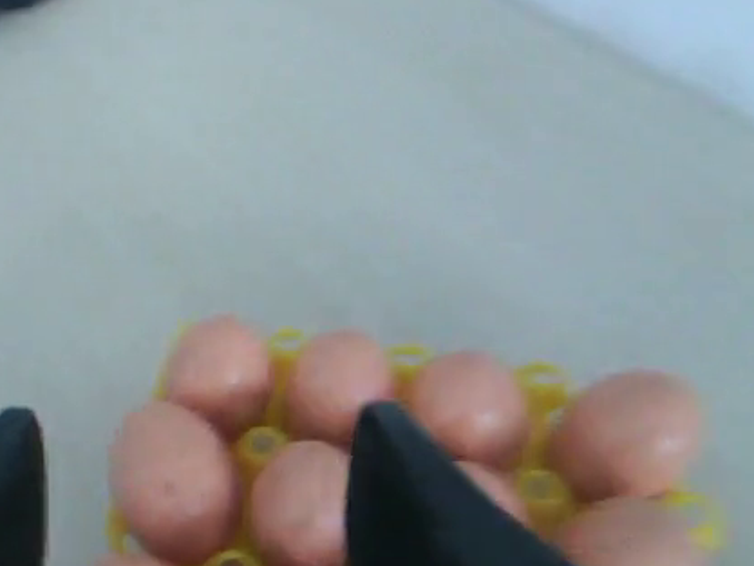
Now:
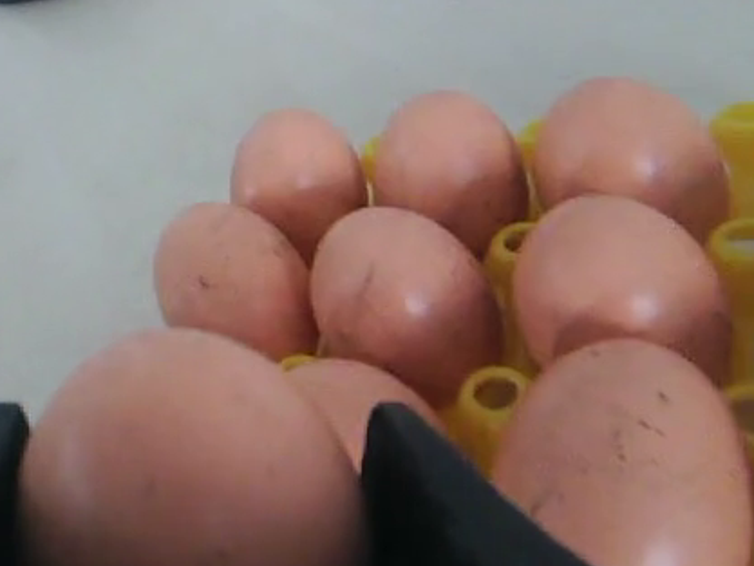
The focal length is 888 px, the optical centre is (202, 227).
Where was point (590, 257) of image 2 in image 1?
hidden
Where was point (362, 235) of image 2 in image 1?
[307, 476]
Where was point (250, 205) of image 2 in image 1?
[186, 400]
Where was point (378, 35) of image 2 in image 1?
[244, 182]
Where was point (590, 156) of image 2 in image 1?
[457, 418]
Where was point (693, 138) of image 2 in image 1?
[521, 411]
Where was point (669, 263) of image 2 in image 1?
hidden
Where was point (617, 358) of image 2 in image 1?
out of view
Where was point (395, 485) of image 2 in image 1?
on the gripper
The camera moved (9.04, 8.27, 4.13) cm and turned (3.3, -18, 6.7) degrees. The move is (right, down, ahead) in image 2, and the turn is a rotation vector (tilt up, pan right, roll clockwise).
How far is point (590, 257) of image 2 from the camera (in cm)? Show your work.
In image 1: hidden, so can't triangulate
Depth by eye ~ 18.7 cm
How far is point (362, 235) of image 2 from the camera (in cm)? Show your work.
In image 1: (307, 476)
Lens distortion: small
Corrected for the turn = (307, 476) rotated by (-3.3, 18, -6.7) degrees = (653, 527)
Disparity in y = 527 - 235 = 292 px
Pixels from centre = 527 - 227 = 300 px
Depth = (focal length * move down - pixels from centre * move ahead) / disparity = (888 * 8.27 - 300 * 4.13) / 292 = (7343.76 - 1239) / 292 = 6104.76 / 292 = 20.9 cm
